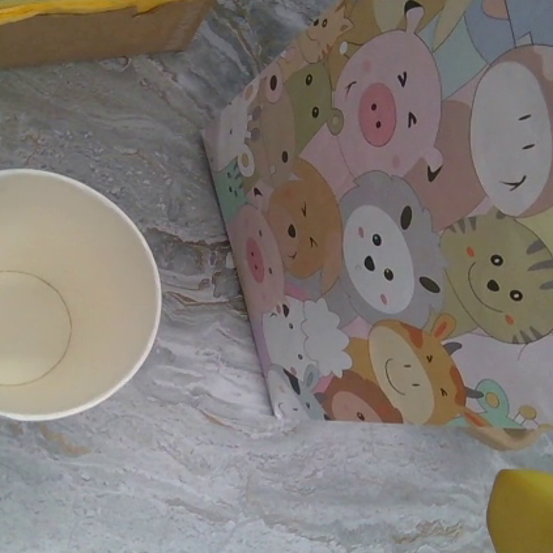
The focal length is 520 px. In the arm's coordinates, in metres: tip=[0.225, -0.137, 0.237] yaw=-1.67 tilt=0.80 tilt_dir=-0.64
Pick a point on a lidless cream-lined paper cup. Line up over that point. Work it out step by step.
Lidless cream-lined paper cup: pixel (26, 293)
Going straight down, the gripper lands at: (43, 446)
Error right in the image: about -0.018 m
Error up in the image: about 0.081 m
Image right, in the arm's axes = (cos(yaw), sin(yaw)) = (cos(-1.67), sin(-1.67)) = (-0.099, -0.995)
Image up, in the arm's axes = (-sin(yaw), cos(yaw)) = (0.995, -0.099)
Move = error right * image right + error up * image up = -0.018 * (-0.099, -0.995) + 0.081 * (0.995, -0.099) = (0.082, 0.010) m
Target = tip + move = (0.225, -0.137) + (0.082, 0.010) = (0.307, -0.127) m
Length of the move = sqrt(0.082^2 + 0.010^2) = 0.083 m
Lined up to begin with (within 0.02 m)? 0.083 >= 0.02, so no
